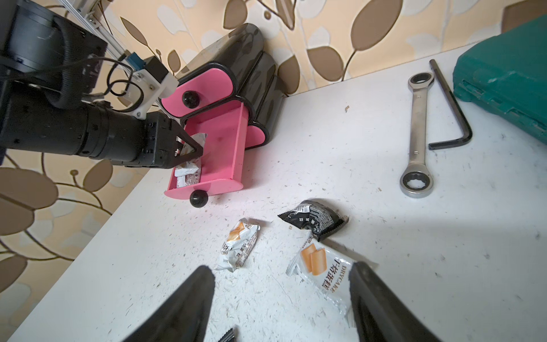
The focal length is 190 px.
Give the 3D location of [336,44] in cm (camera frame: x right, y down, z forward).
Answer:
(12.8, -24.9, 41.3)

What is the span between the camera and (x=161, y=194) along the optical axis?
53.3 centimetres

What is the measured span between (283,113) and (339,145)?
215 mm

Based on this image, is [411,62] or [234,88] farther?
[411,62]

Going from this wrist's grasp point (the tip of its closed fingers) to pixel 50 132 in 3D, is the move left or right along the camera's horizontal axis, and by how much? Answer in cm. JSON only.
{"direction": "left", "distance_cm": 22.0}

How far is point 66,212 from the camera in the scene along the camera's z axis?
1.830 feet

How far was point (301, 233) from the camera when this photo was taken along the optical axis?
0.27 meters

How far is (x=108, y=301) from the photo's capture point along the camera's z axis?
0.36 m

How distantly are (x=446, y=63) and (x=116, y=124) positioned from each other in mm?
527

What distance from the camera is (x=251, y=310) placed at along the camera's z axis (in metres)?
0.23

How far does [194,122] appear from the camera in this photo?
0.44m

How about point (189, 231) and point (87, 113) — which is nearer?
point (87, 113)

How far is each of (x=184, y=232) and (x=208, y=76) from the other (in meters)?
0.28

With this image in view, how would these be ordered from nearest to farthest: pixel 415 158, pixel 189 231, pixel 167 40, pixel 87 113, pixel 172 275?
pixel 87 113 < pixel 415 158 < pixel 172 275 < pixel 189 231 < pixel 167 40

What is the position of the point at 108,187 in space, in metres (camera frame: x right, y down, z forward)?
(-0.571, 0.062, 0.645)

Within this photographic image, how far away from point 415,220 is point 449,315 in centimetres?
8.1

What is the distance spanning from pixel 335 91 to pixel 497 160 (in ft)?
1.01

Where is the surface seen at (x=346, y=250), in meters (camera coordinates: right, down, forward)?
(0.082, 0.092, 0.227)

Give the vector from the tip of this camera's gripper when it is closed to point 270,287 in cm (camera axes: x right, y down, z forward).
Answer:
(-0.9, 9.0, 14.5)

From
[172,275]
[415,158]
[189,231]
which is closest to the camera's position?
[415,158]

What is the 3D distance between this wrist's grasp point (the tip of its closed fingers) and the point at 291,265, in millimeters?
150

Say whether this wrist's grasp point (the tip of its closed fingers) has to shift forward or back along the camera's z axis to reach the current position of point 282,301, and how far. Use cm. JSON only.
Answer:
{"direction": "forward", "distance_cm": 13.0}

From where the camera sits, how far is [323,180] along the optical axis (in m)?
0.30

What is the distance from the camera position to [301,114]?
459mm

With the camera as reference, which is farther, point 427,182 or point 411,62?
point 411,62

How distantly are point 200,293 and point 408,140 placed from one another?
1.014ft

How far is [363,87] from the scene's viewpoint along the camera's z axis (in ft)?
1.34
